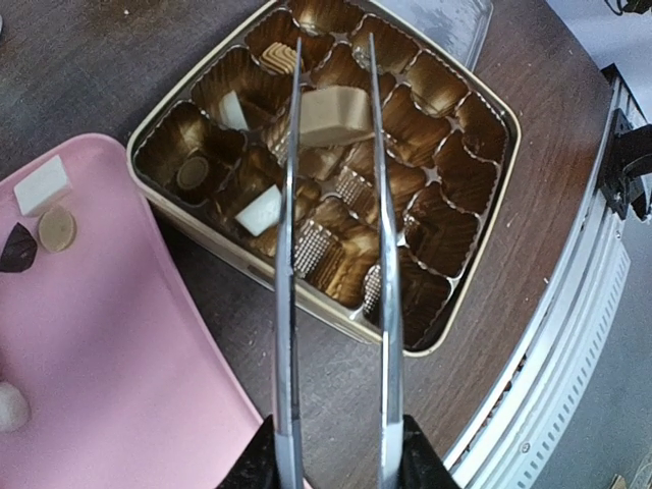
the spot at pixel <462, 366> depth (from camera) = 234 millimetres
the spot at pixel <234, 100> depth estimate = 170 millimetres
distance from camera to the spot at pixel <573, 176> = 307 millimetres
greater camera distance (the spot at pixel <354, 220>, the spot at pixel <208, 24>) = the spot at pixel <208, 24>
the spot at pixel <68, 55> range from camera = 168 millimetres
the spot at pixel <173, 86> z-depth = 192 millimetres
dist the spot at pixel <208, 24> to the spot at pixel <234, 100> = 99 millimetres
